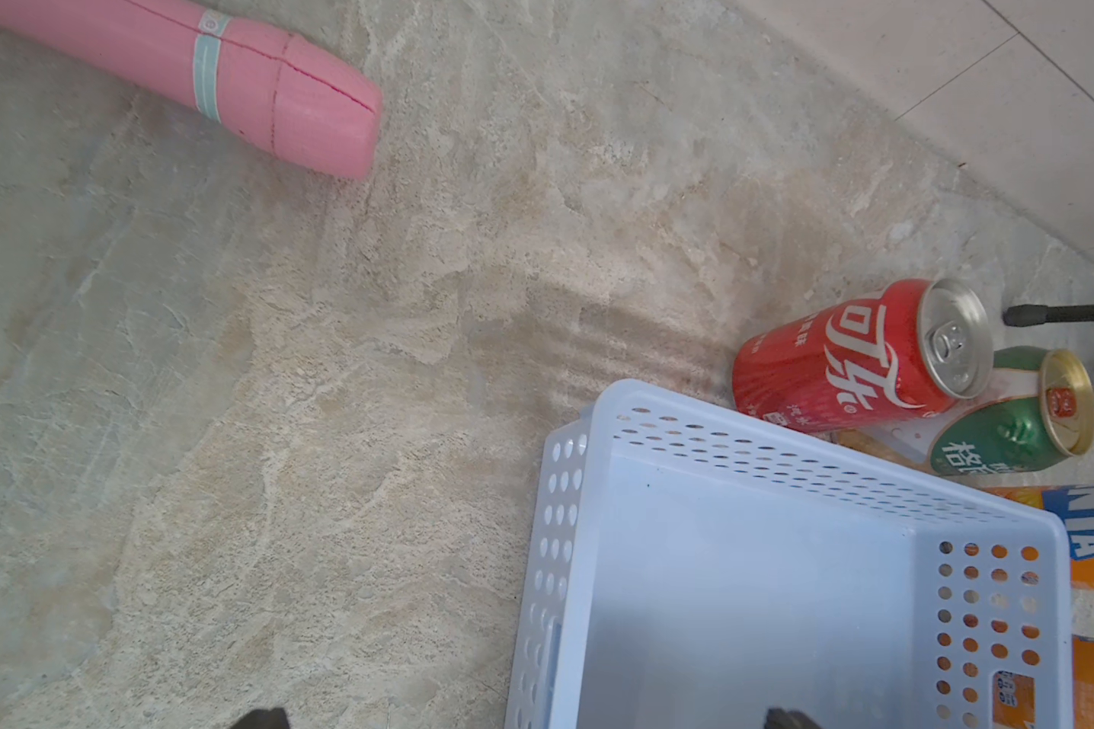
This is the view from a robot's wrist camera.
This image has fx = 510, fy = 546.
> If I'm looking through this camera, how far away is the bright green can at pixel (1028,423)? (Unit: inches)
That's 10 in.
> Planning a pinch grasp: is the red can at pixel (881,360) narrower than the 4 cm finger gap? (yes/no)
no
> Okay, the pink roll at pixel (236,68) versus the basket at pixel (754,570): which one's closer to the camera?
The closer one is the pink roll.
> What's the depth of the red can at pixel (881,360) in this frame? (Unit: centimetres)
I'd estimate 23 cm.
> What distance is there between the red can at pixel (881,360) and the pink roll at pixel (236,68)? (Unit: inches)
My estimate is 12 in.
